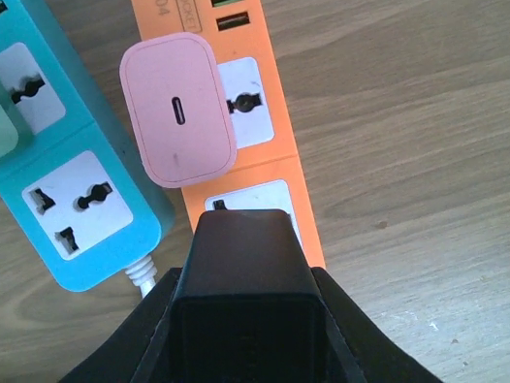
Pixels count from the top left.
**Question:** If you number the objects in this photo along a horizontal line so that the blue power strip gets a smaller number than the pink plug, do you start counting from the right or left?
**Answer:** left

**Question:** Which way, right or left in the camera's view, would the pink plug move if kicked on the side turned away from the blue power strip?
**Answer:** left

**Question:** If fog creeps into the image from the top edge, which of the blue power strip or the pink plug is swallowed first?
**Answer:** the pink plug

